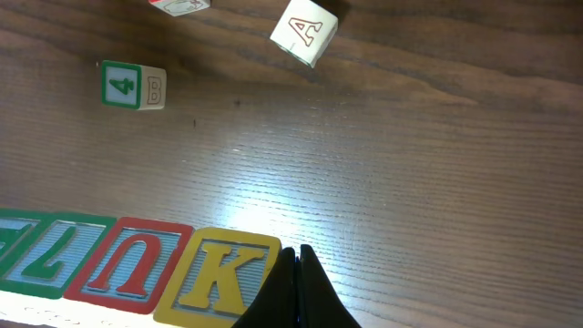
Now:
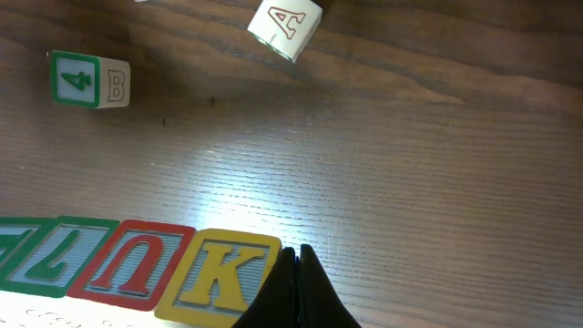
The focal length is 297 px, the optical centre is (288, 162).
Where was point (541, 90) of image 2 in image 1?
[557, 91]
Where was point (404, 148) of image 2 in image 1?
[419, 147]
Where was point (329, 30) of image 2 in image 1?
[346, 37]
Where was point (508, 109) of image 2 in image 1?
[523, 110]
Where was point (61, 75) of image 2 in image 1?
[109, 81]
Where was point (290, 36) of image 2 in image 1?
[308, 44]
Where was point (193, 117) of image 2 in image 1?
[221, 119]
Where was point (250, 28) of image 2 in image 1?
[272, 37]
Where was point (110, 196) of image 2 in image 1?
[146, 190]
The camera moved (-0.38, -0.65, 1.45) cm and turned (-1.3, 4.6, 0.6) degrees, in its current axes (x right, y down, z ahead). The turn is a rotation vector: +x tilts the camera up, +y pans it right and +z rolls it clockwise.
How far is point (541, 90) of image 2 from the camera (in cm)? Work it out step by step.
Match in image 1: (557, 91)
Lens distortion: small
With the camera's turn undone = (557, 91) rotated by (1.3, -4.6, -0.6) degrees = (517, 86)
Shift in x = 517 - 541 = -24 px
Pixels from centre = 517 - 288 = 229 px
Depth = (focal length * move right - pixels from centre * move ahead) / shift = (297 * (-0.38) - 229 * 1.45) / (-24) = (-112.86 - 332.05) / (-24) = -444.91 / (-24) = 18.5 cm
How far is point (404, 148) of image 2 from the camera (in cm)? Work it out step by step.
Match in image 1: (419, 147)
Lens distortion: small
With the camera's turn undone = (419, 147) rotated by (1.3, -4.6, -0.6) degrees = (391, 140)
Shift in x = 391 - 404 = -13 px
Pixels from centre = 391 - 288 = 103 px
Depth = (focal length * move right - pixels from centre * move ahead) / shift = (297 * (-0.38) - 103 * 1.45) / (-13) = (-112.86 - 149.35) / (-13) = -262.21 / (-13) = 20.2 cm
